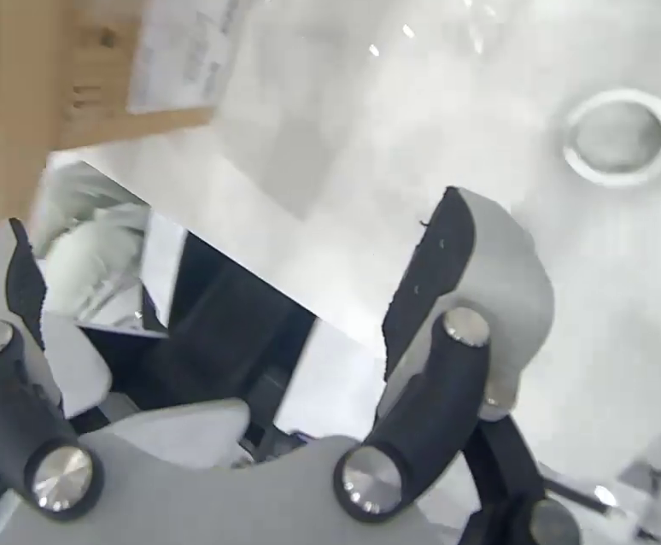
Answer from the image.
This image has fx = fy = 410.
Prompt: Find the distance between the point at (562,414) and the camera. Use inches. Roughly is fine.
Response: 12 in.

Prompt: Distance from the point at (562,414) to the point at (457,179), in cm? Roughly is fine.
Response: 17 cm.

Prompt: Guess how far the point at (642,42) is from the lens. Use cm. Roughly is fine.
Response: 21 cm.

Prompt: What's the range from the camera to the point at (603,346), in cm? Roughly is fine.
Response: 28 cm.

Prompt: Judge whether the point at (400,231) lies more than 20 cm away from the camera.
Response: Yes.

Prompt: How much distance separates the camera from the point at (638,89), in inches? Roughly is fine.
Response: 9 in.

